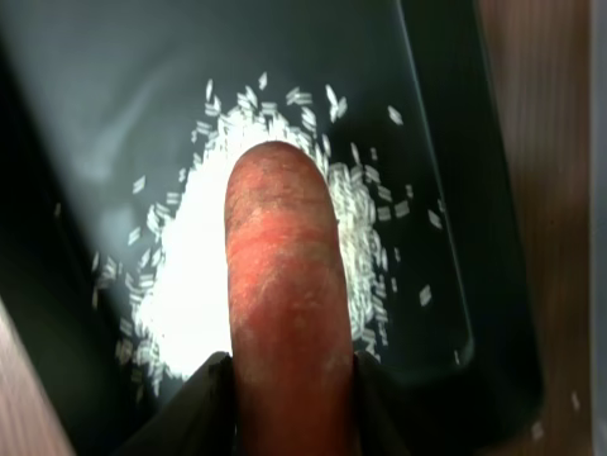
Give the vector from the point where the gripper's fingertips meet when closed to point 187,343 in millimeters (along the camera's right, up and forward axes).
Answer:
(-50, -20, 95)

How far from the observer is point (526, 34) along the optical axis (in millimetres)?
176

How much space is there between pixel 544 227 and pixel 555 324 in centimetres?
5.1

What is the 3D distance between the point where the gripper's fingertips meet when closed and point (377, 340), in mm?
110

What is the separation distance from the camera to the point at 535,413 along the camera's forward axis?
0.167 m

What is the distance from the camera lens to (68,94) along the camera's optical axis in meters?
0.165

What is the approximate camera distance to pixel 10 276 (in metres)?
0.152

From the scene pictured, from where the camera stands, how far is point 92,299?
18.3 centimetres

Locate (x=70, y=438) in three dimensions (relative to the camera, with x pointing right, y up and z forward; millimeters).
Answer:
(-95, -85, 161)

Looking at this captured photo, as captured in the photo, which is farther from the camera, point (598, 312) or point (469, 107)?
point (598, 312)

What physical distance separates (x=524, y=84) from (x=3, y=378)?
278mm

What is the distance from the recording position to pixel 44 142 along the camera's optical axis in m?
0.168

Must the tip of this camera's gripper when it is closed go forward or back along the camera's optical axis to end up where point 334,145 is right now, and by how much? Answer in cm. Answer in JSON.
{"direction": "forward", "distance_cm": 8.1}

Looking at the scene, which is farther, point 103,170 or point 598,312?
point 598,312

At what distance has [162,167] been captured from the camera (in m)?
0.173

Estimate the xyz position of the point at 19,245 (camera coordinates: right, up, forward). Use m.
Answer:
(-0.114, -0.007, 0.160)

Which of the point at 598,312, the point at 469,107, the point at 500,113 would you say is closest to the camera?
the point at 469,107

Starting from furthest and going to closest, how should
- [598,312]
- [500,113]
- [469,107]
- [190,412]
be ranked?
[598,312] → [500,113] → [469,107] → [190,412]

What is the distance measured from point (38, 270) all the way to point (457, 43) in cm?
19.0

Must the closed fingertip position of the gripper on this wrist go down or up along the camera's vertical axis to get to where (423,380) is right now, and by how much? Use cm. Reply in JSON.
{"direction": "down", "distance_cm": 4.1}

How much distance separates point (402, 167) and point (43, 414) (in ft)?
0.694

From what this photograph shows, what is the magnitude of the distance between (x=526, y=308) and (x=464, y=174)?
0.059 meters

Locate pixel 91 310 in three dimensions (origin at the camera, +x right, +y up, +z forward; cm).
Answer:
(-9.7, -3.8, 18.4)

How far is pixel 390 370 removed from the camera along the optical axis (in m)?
0.201

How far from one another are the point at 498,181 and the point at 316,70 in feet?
0.279

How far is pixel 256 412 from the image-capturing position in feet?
0.257

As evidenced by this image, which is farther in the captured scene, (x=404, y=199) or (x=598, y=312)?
(x=598, y=312)
